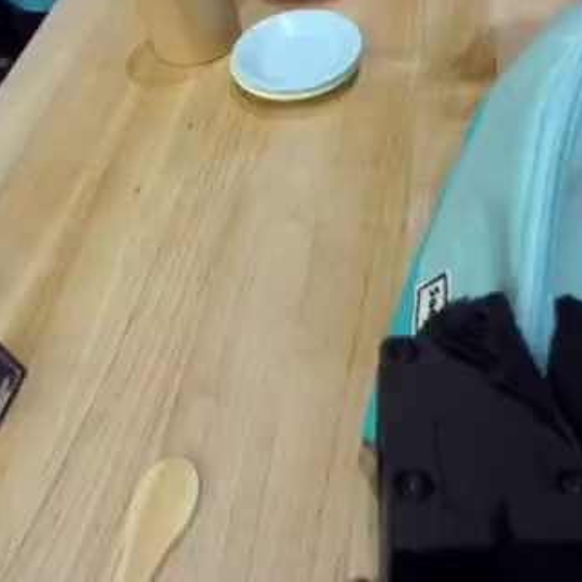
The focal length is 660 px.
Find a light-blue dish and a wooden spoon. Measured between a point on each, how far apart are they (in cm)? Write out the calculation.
Light-blue dish: pixel (297, 48), depth ≈ 40.9 cm
Wooden spoon: pixel (164, 497), depth ≈ 25.1 cm
Gap in the image plane ≈ 22.3 cm
Depth gap = 40.9 − 25.1 = 15.8 cm
Distance = √(gap in the image plane² + depth gap²) = √(22.3² + 15.8²) = 27.3 cm
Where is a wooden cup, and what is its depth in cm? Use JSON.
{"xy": [188, 10], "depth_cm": 39.3}
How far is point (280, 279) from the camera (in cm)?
31.3
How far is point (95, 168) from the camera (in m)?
0.37
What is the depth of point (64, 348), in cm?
29.9
